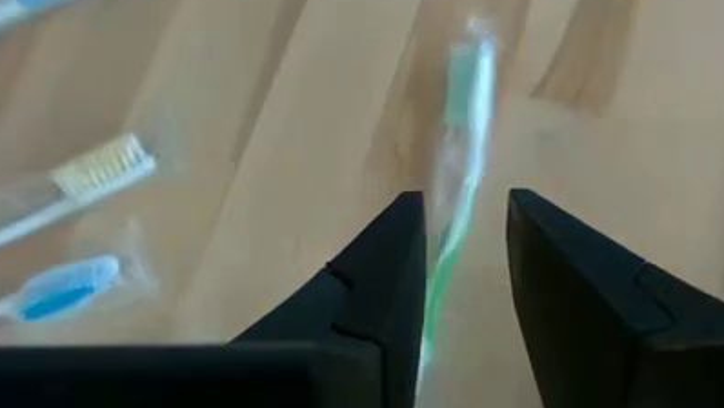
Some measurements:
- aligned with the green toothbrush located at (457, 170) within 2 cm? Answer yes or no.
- No.
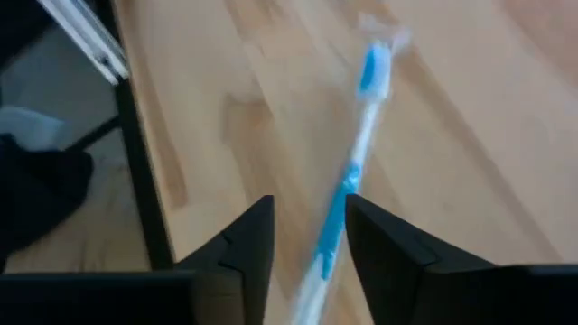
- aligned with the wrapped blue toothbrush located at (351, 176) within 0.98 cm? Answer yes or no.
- No.
